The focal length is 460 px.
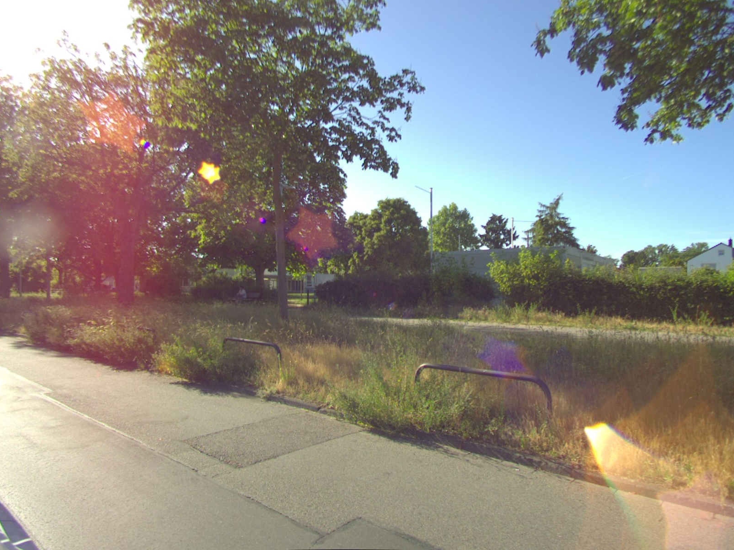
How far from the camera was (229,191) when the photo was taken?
18541 mm

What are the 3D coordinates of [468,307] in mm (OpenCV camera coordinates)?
(3497, 1096, 16012)

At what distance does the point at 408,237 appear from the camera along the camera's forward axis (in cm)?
4240

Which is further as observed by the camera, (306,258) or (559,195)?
(559,195)

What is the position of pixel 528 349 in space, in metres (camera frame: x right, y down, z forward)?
(2.81, 1.25, 8.10)

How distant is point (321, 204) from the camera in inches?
1109

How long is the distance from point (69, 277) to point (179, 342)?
43662 millimetres

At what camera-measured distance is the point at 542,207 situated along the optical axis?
7021cm

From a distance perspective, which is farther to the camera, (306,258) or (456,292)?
(306,258)

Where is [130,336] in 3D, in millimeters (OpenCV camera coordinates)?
(-4749, 1188, 8991)

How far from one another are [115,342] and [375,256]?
94.2ft

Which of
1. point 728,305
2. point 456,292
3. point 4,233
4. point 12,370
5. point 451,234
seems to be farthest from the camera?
point 451,234

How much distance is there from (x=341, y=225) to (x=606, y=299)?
18.3m

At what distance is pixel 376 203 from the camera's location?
40894 mm

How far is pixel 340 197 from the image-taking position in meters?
28.8

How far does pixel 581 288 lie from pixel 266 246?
15787mm

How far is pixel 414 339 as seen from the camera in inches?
388

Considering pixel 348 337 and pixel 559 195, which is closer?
pixel 348 337

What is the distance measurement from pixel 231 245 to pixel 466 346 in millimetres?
17108

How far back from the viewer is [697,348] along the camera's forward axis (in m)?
6.94

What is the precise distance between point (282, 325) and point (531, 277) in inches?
381

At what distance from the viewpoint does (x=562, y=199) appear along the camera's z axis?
69760 millimetres

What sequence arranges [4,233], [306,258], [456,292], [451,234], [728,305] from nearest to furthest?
[728,305] < [456,292] < [4,233] < [306,258] < [451,234]
